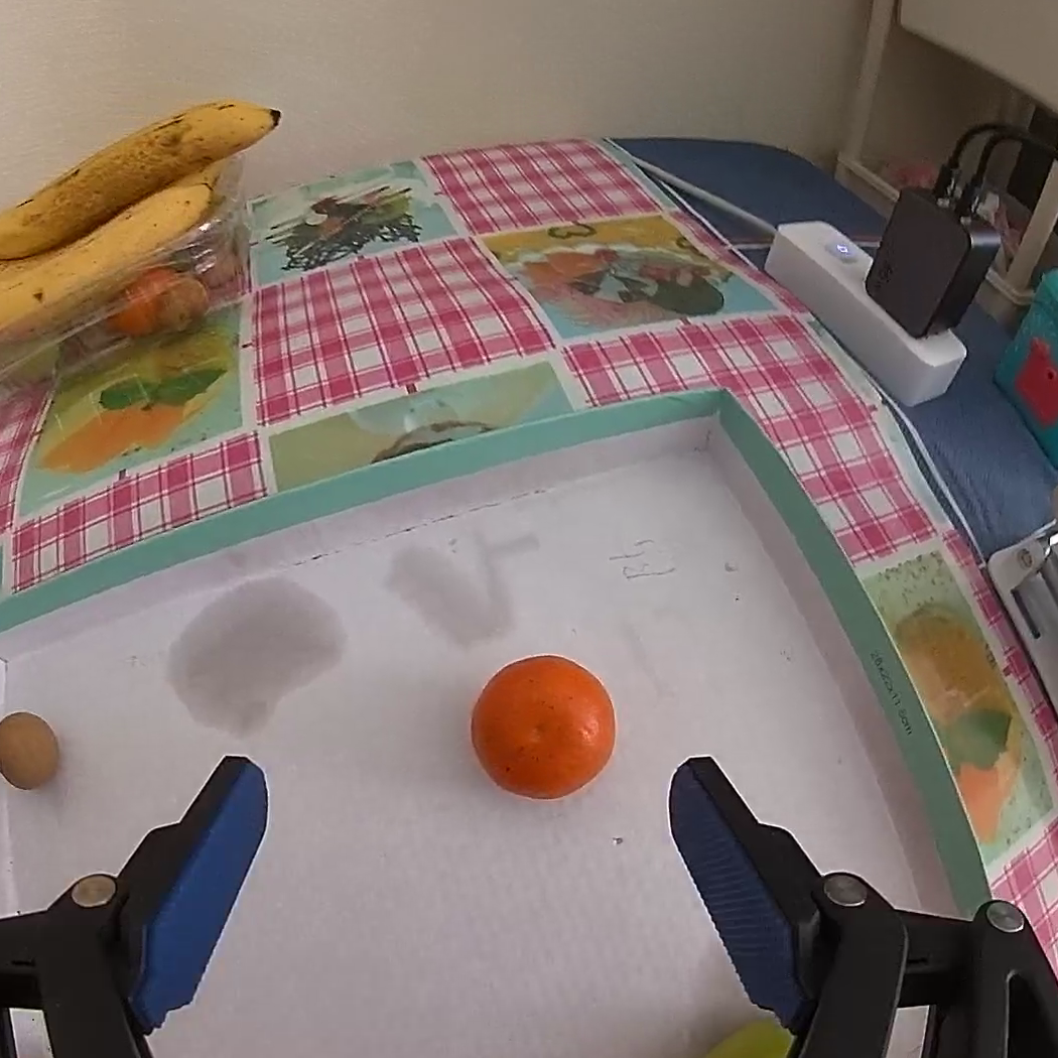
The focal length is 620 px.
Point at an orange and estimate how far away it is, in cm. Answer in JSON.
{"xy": [543, 725], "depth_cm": 14.1}
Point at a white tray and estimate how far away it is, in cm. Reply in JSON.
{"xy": [789, 494], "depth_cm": 17.1}
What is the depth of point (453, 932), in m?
0.145
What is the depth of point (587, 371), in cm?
22.4
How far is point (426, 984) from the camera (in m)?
0.138
